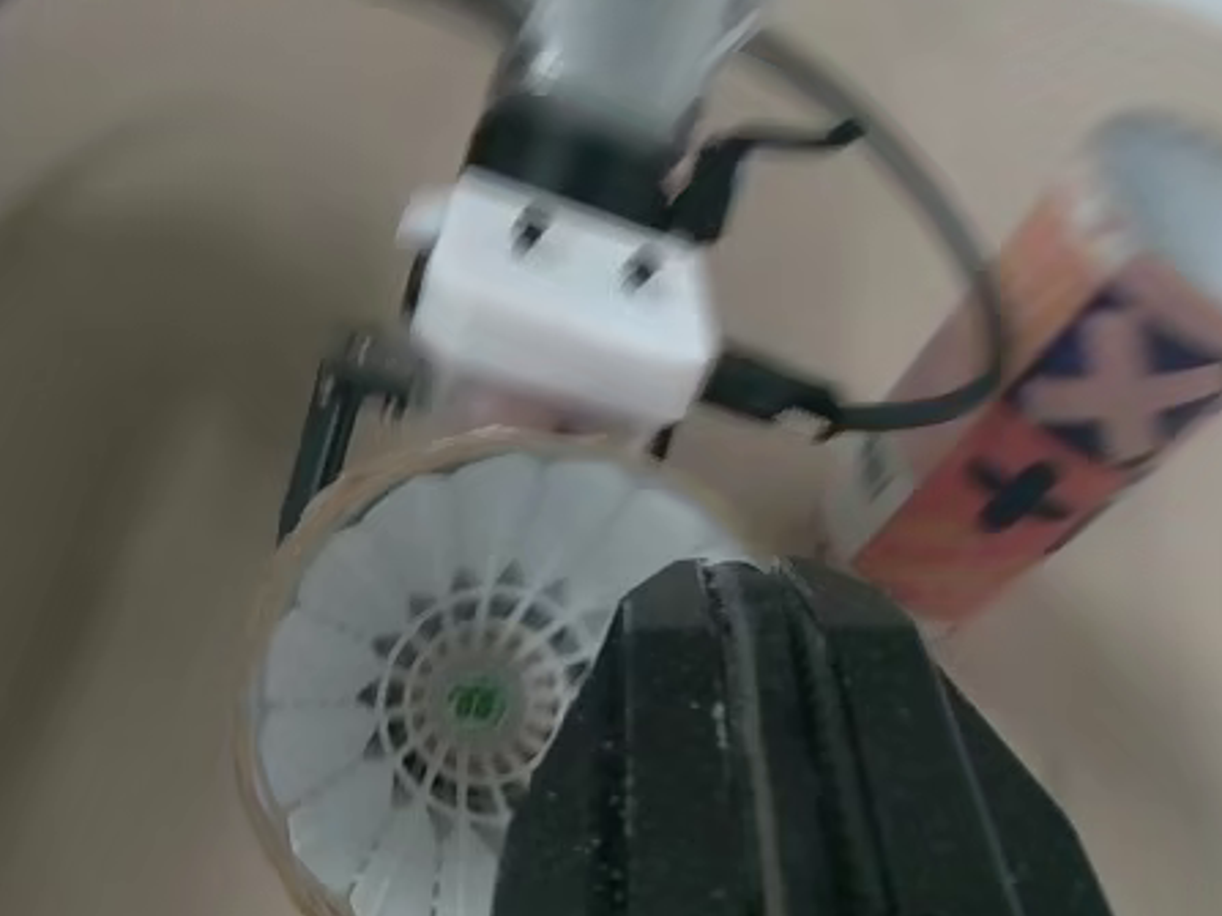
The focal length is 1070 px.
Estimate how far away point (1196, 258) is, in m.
0.23
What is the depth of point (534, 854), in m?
0.06
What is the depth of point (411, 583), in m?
0.16
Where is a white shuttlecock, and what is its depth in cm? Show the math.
Position in the image: (441, 627)
Endpoints: (311, 889), (589, 450)
Apparent size = sqrt((589 - 311)**2 + (889 - 450)**2) = 520 px
Actual size ~ 7.4 cm
Depth = focal length * actual size / apparent size = 1070 * 7.4 / 520 = 15.2 cm
